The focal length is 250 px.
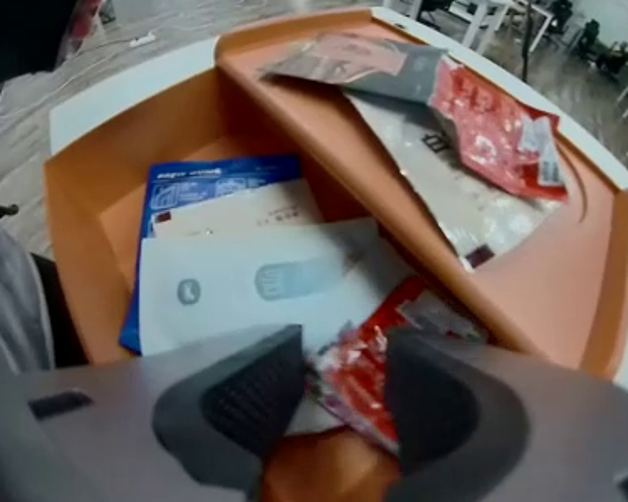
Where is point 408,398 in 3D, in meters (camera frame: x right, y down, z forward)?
(0.032, 0.054, 0.084)

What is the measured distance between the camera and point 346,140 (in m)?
0.094

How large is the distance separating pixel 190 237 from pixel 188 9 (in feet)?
11.237

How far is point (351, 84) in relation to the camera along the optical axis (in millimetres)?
92

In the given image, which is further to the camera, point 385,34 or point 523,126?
point 385,34

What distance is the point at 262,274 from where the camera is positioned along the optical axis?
123mm

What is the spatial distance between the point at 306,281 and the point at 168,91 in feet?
0.423

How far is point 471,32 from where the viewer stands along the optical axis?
3.574 ft

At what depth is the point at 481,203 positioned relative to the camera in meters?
0.076

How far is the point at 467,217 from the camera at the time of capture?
7.6 centimetres

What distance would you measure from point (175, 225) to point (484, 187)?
0.147m

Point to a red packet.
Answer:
[382, 336]

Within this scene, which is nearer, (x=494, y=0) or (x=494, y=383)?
(x=494, y=383)

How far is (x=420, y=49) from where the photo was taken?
0.108m

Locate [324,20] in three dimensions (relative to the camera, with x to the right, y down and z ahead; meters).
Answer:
(0.003, -0.161, 0.134)

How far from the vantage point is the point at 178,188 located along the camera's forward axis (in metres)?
0.141

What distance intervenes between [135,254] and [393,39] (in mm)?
230

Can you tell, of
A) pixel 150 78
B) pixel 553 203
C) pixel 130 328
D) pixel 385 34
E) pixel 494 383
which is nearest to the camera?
pixel 494 383
